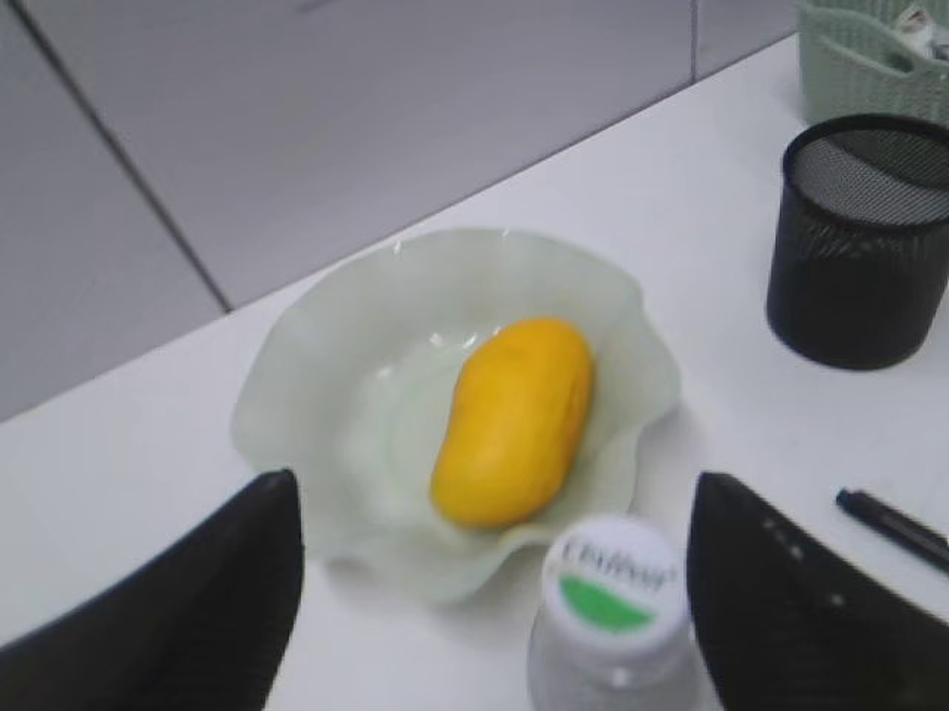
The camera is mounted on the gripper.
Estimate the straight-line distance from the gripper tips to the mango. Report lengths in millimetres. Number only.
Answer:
200
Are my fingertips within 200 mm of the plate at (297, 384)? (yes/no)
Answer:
No.
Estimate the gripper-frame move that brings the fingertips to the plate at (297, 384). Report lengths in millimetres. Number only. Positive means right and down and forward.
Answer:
(-96, 87, 243)
